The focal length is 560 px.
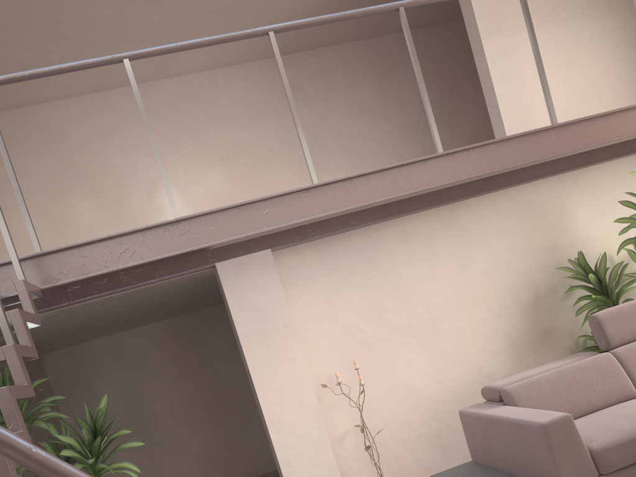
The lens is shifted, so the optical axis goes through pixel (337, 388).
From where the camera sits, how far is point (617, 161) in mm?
4734

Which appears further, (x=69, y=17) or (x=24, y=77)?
(x=69, y=17)

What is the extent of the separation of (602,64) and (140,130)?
4.31 metres

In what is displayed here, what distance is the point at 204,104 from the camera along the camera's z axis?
575cm

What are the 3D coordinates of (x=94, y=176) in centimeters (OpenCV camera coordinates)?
(-239, -209, 555)

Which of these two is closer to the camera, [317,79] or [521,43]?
[521,43]

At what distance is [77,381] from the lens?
6.12 meters

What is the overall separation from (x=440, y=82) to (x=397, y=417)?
416 cm

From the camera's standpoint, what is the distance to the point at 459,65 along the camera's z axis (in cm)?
633

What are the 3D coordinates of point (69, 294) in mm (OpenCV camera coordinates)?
(-1827, -643, 3840)

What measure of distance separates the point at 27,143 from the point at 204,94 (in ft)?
5.83

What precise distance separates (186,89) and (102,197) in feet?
4.57

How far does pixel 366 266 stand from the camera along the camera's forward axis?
4.30 meters

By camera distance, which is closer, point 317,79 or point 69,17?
point 69,17

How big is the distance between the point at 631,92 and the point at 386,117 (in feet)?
7.96

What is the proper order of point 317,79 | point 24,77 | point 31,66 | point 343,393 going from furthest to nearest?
point 317,79 → point 31,66 → point 343,393 → point 24,77

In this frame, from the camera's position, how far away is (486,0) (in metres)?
4.54

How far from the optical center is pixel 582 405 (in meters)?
3.46

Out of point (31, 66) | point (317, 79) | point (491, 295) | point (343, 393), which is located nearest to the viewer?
point (343, 393)

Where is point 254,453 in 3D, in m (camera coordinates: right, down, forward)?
(-0.96, 0.75, 6.56)

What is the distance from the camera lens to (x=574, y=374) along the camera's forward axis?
11.7 ft

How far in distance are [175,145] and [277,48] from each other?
2658mm

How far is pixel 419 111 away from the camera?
624cm
